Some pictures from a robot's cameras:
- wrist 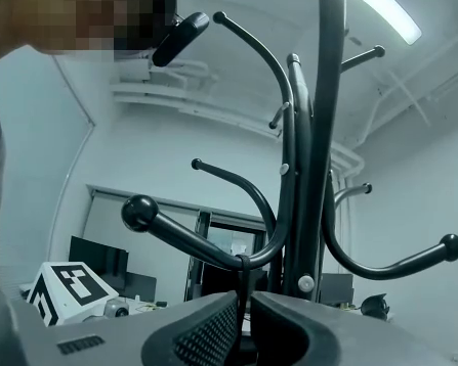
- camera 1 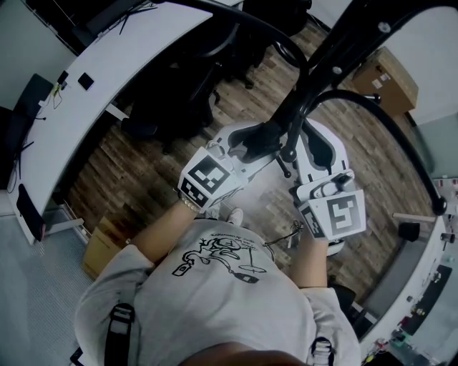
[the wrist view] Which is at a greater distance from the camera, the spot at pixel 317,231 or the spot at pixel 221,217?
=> spot at pixel 221,217
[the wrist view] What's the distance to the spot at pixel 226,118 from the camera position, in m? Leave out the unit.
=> 1.81
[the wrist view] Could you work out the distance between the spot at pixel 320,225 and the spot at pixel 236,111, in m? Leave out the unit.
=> 1.91
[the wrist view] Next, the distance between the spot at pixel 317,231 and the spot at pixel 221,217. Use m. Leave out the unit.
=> 1.74
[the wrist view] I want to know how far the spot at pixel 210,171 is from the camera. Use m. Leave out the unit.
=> 0.26
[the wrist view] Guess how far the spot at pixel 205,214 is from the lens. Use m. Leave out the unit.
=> 1.80
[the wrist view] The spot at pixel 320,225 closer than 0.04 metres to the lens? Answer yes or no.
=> no
